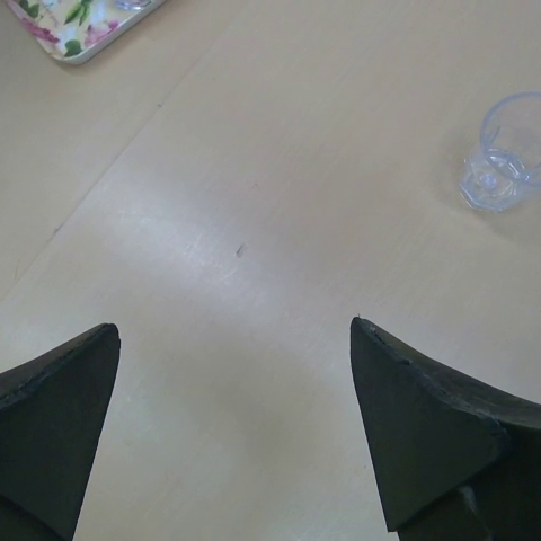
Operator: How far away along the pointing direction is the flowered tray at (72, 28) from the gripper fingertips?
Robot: Roughly 36.2 cm.
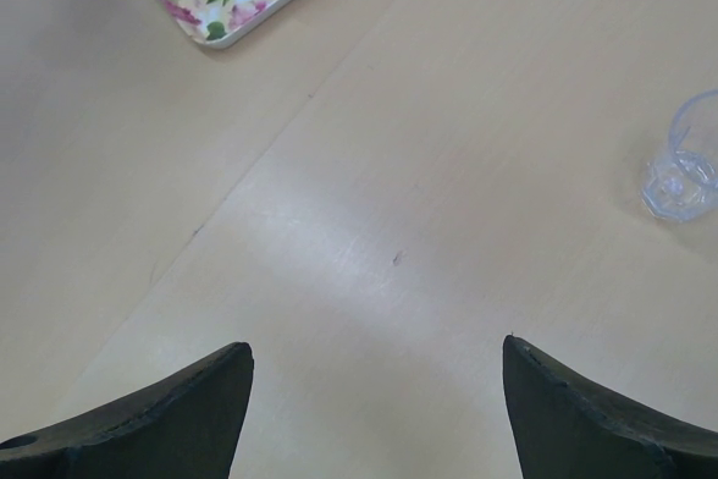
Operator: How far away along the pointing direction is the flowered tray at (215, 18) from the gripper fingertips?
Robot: Roughly 35.4 cm.
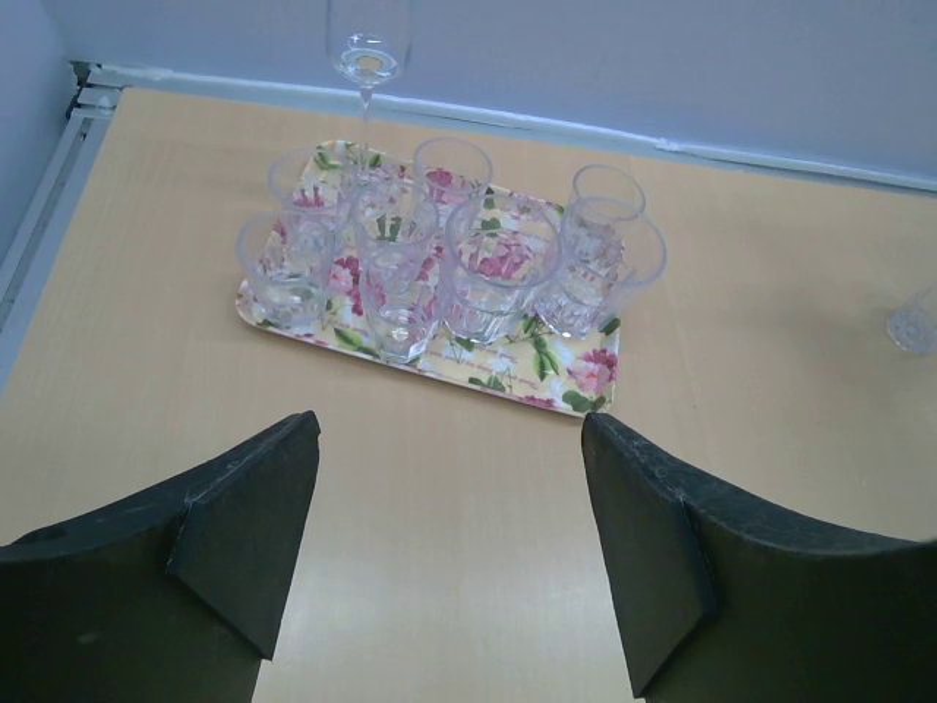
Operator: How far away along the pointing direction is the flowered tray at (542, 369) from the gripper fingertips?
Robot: Roughly 19.9 cm.
